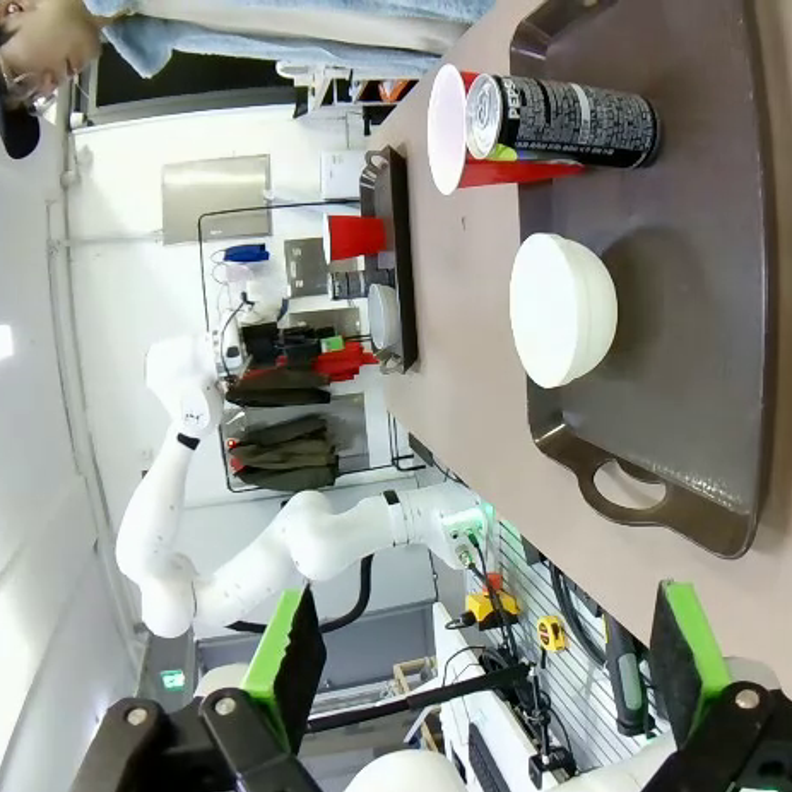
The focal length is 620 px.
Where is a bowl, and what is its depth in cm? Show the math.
Pixel: (563, 310)
Edges: (563, 238), (563, 385)
Apparent size = 385 - 238 = 147 px
True size ≈ 10.1 cm
Distance = focal length · true size / apparent size = 620 · 10.1 / 147 = 42.6 cm
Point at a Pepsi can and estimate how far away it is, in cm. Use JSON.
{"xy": [563, 122], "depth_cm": 32.5}
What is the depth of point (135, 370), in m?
4.04
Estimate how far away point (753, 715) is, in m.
0.09
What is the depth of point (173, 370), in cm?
96.0
